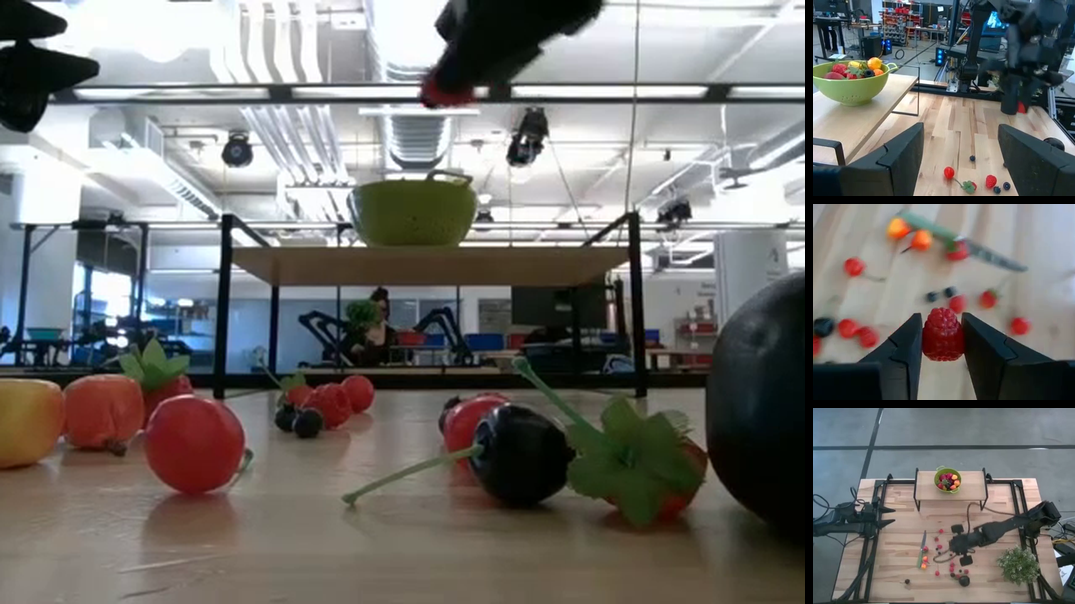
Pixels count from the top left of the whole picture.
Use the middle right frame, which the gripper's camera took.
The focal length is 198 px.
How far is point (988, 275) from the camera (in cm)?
30.2
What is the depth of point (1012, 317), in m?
0.29
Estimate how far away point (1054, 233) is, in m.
0.35
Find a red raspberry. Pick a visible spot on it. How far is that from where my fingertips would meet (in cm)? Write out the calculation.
Where the fingertips would meet: at (946, 324), depth ≈ 10.9 cm
Red raspberry: at (942, 333), depth ≈ 9.6 cm
Forward = object depth − fingertip depth = 9.6 − 10.9 = -1.3 cm
Right of the fingertips ≈ -0.3 cm
Down from the fingertips ≈ 0.2 cm
Straight-line distance = √(forward² + right² + down²) = √((-1.3)² + (-0.3)² + 0.2²) = 1.3 cm
